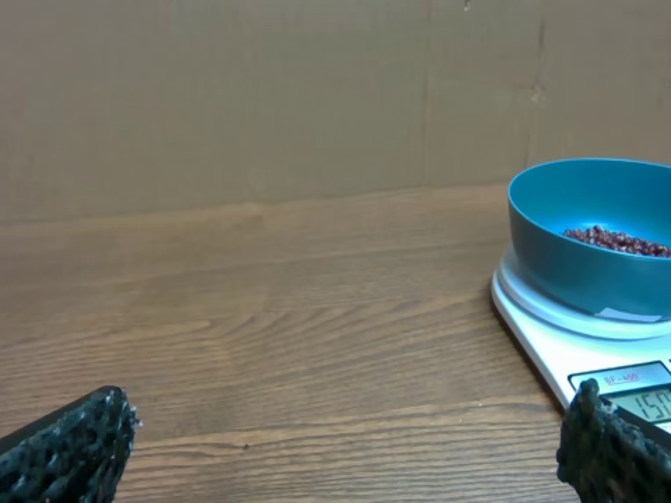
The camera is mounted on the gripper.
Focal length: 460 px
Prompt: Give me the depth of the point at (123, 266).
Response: 19.4 inches

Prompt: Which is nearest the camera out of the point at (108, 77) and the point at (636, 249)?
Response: the point at (636, 249)

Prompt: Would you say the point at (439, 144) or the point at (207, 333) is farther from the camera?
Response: the point at (439, 144)

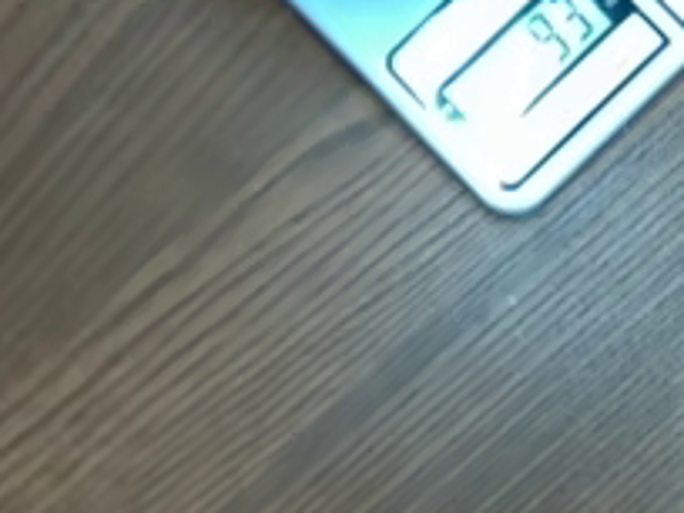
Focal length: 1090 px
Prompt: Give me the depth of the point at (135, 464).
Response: 13.9 inches

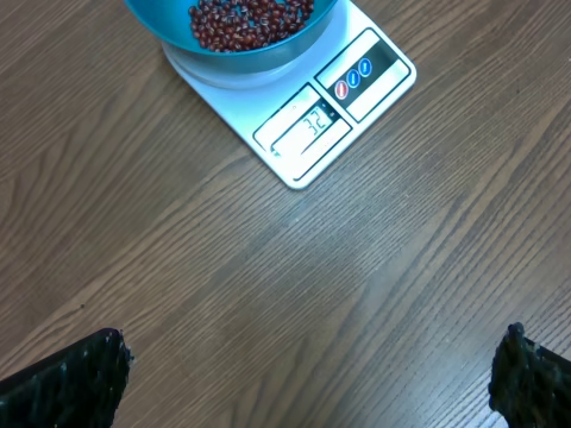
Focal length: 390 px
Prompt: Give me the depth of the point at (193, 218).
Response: 13.7 inches

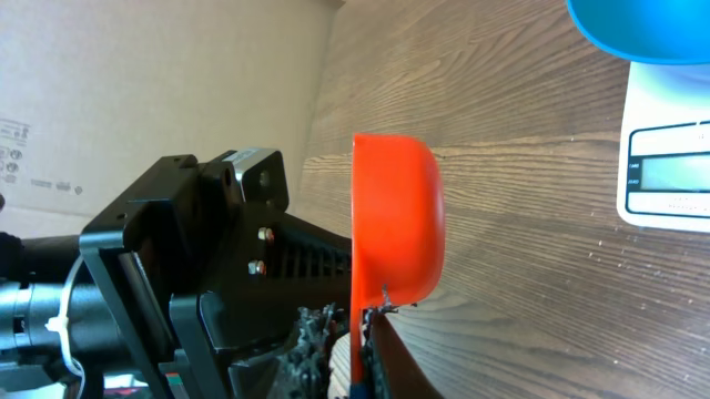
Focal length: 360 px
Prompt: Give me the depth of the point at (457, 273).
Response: 15.0 inches

